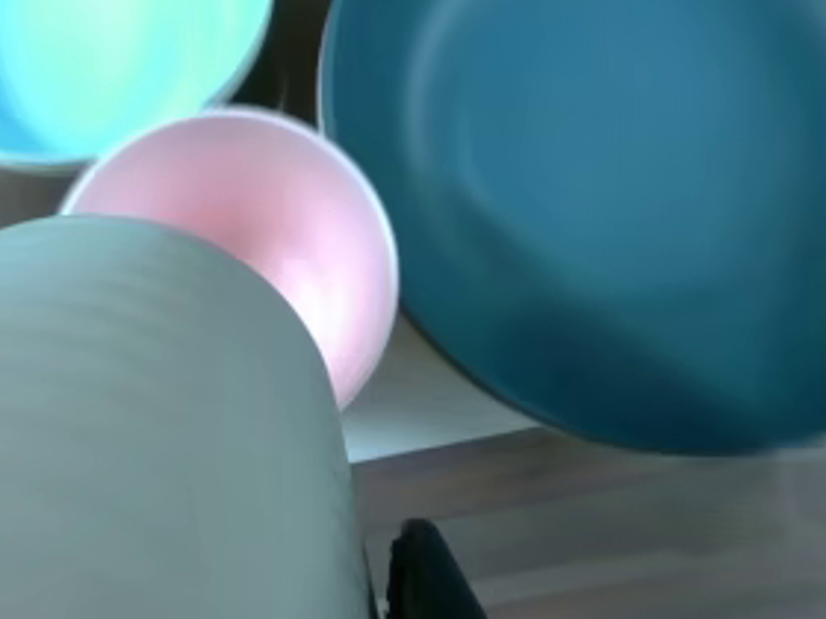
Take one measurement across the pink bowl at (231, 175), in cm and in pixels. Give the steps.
Actual span ≈ 7.0 cm
Opposite edges: (139, 136), (394, 317)
Apparent span = √((394 − 139)² + (317 − 136)²) = 313 px
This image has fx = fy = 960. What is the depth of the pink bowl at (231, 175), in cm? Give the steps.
Distance = focal length × actual span ÷ apparent span = 960 × 7.0 ÷ 313 = 21.5 cm
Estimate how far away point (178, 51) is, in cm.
30.0
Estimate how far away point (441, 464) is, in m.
0.31
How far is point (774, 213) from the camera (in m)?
0.30
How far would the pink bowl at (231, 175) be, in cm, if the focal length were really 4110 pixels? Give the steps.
Distance = focal length × actual span ÷ apparent span = 4110 × 7.0 ÷ 313 = 91.9 cm
